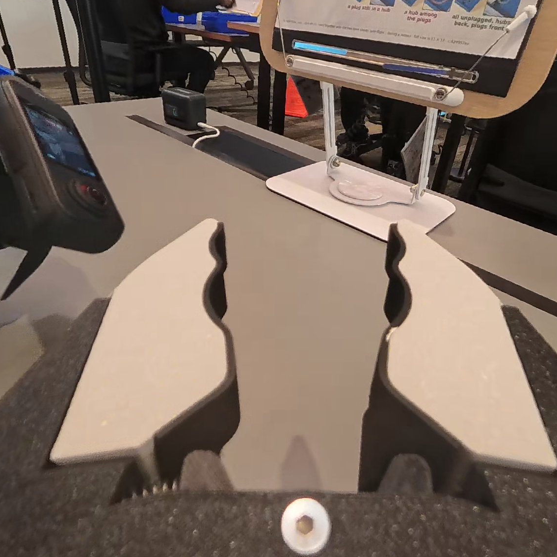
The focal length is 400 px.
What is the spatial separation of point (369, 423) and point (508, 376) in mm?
188

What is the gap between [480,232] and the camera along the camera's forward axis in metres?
0.464

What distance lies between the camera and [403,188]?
54.6 centimetres

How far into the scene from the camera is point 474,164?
111.2 centimetres

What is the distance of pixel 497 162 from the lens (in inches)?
42.30

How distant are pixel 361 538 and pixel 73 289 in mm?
342

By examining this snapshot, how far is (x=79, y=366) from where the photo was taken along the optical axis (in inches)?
3.09

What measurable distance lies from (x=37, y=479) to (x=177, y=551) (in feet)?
0.085

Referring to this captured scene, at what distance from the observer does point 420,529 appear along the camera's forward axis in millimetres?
50

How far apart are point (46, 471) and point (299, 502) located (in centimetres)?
3.8

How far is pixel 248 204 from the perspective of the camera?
0.487 meters

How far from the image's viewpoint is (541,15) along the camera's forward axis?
0.977 feet

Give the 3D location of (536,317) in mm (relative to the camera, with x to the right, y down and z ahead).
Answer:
(232, 34, 337)

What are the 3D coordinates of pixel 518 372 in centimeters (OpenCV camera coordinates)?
(4.6, 1.7, 7.2)

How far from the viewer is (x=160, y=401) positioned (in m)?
0.072

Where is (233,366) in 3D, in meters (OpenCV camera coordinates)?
(-0.008, 0.016, 0.077)
